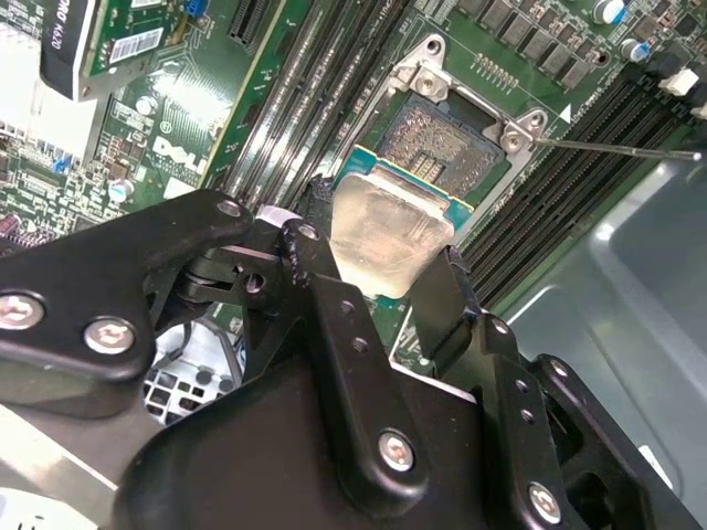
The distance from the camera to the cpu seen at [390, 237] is 0.147 metres.
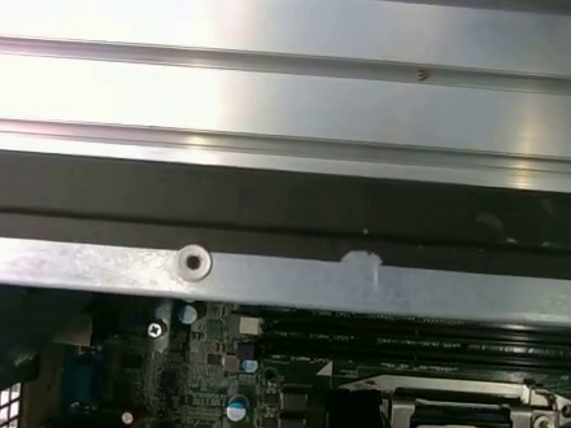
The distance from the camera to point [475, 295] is 0.069 metres.
